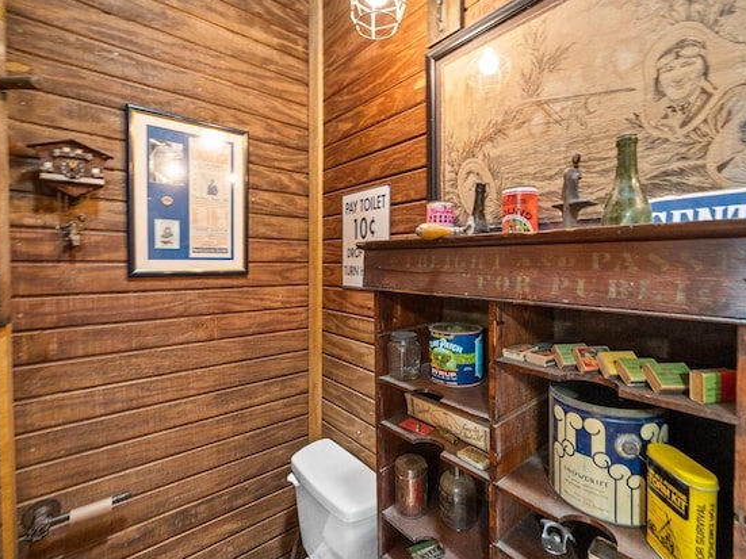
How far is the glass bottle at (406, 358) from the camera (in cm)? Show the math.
Endpoints: (404, 330), (404, 381)
Physical size ≈ 15.0 cm
Size in pixels = 381 - 330 = 51 px
Focal length ≈ 360 px
Depth = focal length * physical size / size in pixels = 360 * 15.0 / 51 = 105.9 cm
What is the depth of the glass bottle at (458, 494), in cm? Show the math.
Endpoints: (457, 466), (457, 531)
Physical size ≈ 17.7 cm
Size in pixels = 531 - 466 = 65 px
Depth = focal length * physical size / size in pixels = 360 * 17.7 / 65 = 98.0 cm
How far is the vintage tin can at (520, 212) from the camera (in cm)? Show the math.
Endpoints: (519, 186), (519, 232)
Physical size ≈ 10.2 cm
Size in pixels = 232 - 186 = 46 px
Depth = focal length * physical size / size in pixels = 360 * 10.2 / 46 = 79.8 cm
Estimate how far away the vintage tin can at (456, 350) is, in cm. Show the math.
Endpoints: (456, 322), (456, 386)
Physical size ≈ 16.6 cm
Size in pixels = 386 - 322 = 64 px
Depth = focal length * physical size / size in pixels = 360 * 16.6 / 64 = 93.4 cm
